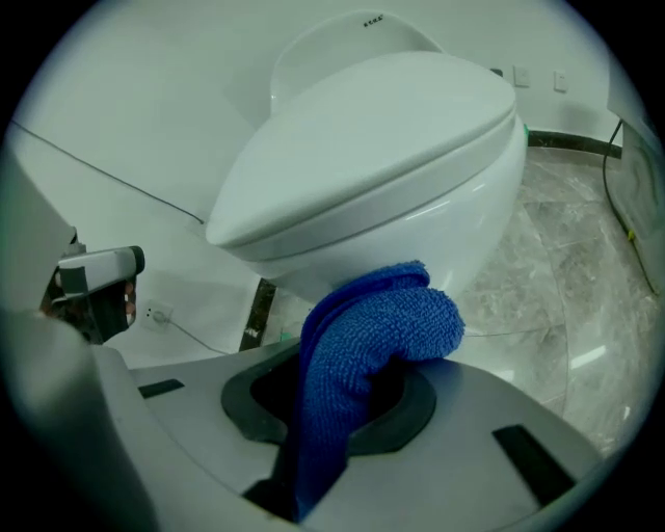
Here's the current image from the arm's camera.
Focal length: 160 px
- I'd like the distance from the camera to the blue cloth near 375,333.
1: 62 millimeters
2: 33 millimeters
- 1
- I'd like the distance from the camera to pixel 232,342.
1: 263 millimeters
2: 516 millimeters
3: 1012 millimeters
- 2
- I'd like the distance from the camera to pixel 212,167.
1: 155 millimeters
2: 495 millimeters
3: 277 millimeters
4: 886 millimeters
- 2
